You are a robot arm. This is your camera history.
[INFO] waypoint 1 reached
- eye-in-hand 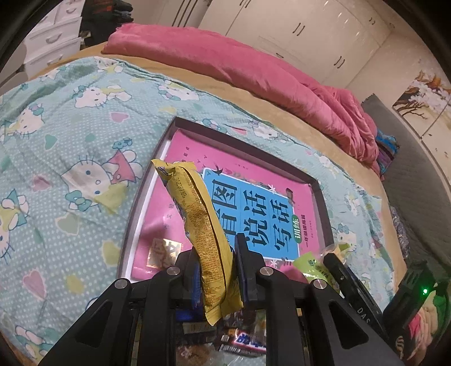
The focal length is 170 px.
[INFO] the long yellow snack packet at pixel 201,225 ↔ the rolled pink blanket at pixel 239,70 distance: 53.2 cm
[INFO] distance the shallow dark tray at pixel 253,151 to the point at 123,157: 20.2 cm
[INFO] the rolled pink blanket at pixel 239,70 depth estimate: 44.2 cm
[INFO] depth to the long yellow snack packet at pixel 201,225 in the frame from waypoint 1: 9.5 cm
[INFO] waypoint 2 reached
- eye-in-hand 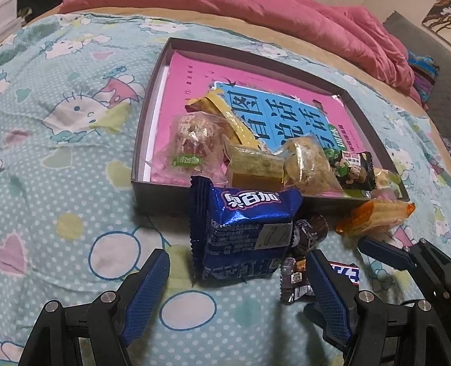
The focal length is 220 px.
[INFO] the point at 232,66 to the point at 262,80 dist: 4.6 cm
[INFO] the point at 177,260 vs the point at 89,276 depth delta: 2.7 cm
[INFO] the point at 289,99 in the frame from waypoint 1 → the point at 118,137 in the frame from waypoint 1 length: 56.6 cm
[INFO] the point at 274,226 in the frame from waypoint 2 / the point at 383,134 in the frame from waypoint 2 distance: 37.3 cm
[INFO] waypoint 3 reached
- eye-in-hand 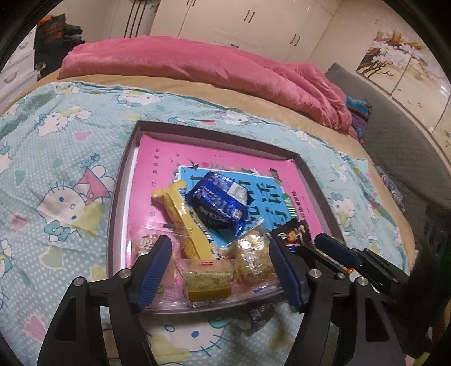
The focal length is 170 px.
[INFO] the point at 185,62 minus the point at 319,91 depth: -33.1 cm
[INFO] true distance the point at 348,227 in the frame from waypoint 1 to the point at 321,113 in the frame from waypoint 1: 50.1 cm
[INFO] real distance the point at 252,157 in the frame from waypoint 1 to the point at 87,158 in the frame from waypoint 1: 25.4 cm
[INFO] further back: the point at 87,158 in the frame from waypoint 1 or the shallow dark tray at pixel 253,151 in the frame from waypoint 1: the shallow dark tray at pixel 253,151 in the frame from waypoint 1
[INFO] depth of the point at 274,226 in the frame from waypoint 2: 11.2 cm
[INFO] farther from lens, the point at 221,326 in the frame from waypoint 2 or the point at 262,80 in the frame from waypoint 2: the point at 262,80 in the frame from waypoint 2
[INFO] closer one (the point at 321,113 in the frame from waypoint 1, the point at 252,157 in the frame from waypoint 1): the point at 252,157 in the frame from waypoint 1
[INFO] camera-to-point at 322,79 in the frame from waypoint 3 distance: 73.5 cm
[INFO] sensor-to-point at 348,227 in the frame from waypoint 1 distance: 34.5 cm
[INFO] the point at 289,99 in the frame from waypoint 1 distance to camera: 52.7 cm
